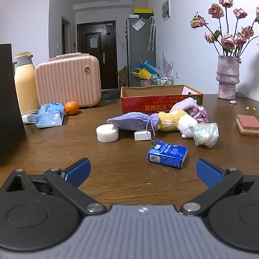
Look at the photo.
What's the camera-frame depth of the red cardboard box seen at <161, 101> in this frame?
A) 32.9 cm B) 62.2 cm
B)
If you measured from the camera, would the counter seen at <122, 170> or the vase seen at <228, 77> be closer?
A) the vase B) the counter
B)
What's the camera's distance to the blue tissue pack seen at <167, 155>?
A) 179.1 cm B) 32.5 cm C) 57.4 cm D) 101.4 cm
B)
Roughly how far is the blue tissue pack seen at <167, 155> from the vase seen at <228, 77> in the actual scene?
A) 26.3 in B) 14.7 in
A)
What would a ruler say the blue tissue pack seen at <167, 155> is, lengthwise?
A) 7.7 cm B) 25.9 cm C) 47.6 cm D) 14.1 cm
A)
